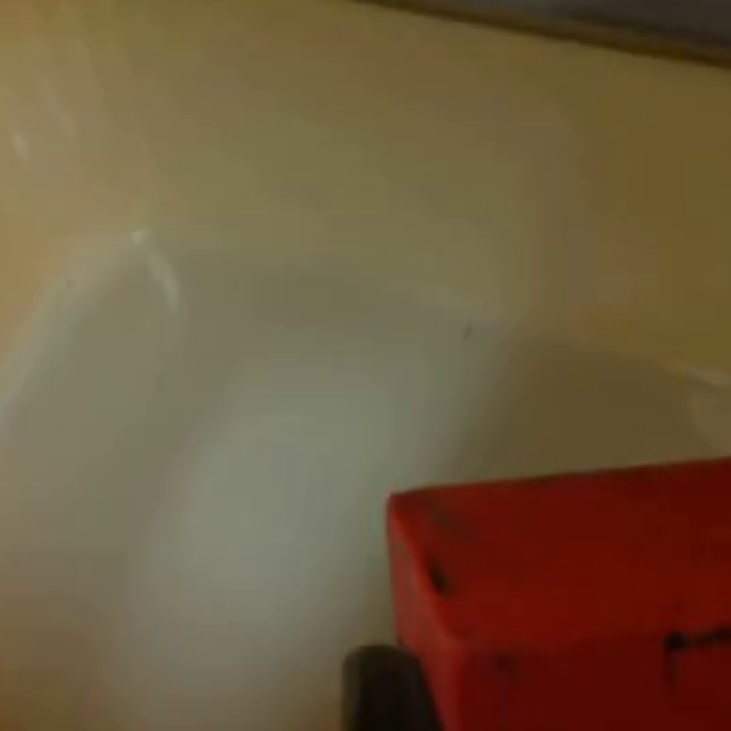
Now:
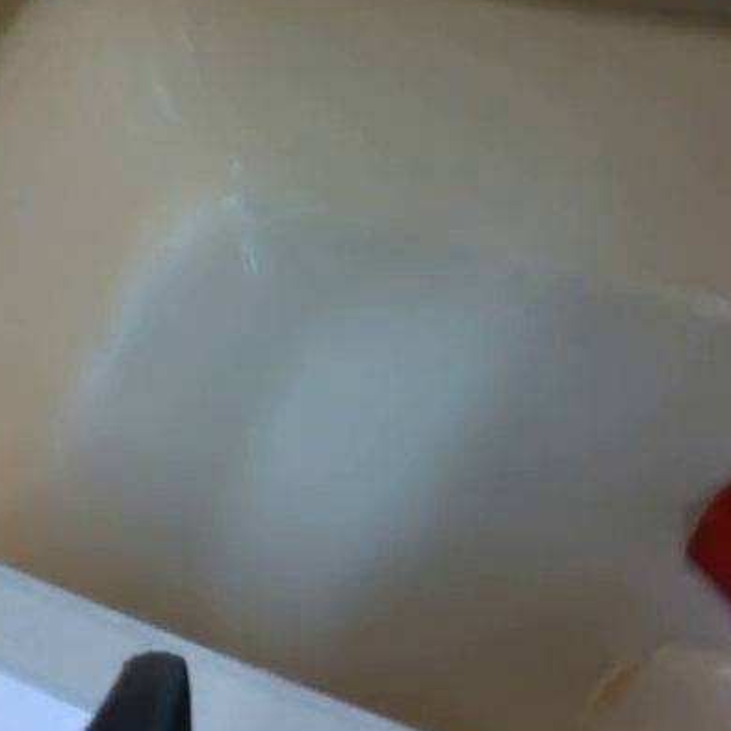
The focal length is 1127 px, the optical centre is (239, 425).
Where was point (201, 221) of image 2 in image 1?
[109, 262]
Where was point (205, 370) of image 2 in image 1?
[111, 438]
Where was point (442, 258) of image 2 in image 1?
[384, 308]
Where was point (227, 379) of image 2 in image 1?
[136, 449]
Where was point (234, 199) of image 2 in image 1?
[147, 237]
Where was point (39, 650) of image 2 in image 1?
out of view
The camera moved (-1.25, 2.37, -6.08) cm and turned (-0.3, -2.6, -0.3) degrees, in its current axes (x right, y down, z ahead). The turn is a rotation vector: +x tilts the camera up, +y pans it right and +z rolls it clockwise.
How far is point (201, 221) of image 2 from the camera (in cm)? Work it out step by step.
Match in image 1: (109, 262)
Lens distortion: small
Corrected for the turn = (109, 262) rotated by (0.3, 2.6, 0.3) degrees = (161, 256)
Shift in x = 161 − 201 = -40 px
Pixels from centre = 161 − 239 = -78 px
Depth = (focal length × move right − pixels from centre × move ahead) / shift = (1127 × (-1.25) − (-78) × (-6.08)) / (-40) = (-1408.75 − 474.24) / (-40) = -1882.99 / (-40) = 47.1 cm
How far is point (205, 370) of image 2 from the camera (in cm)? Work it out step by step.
Match in image 1: (111, 438)
Lens distortion: small
Corrected for the turn = (111, 438) rotated by (0.3, 2.6, 0.3) degrees = (163, 432)
Shift in y = 432 − 370 = 62 px
Pixels from centre = 432 − 425 = 7 px
Depth = (focal length × move down − pixels from centre × move ahead) / shift = (1127 × 2.37 − 7 × (-6.08)) / 62 = (2670.99 − (-42.56)) / 62 = 2713.55 / 62 = 43.8 cm
